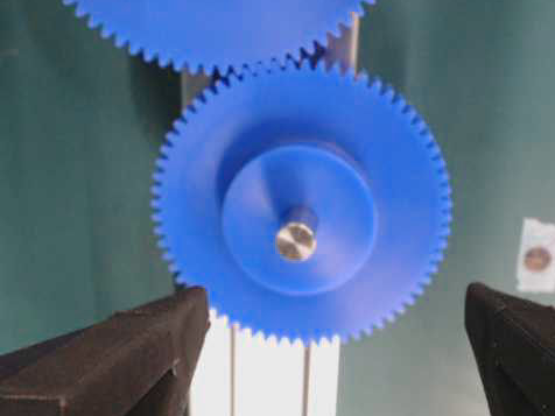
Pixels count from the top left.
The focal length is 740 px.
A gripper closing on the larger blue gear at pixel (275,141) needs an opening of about 10.1cm.
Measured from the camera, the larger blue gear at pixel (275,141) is 24.2cm away.
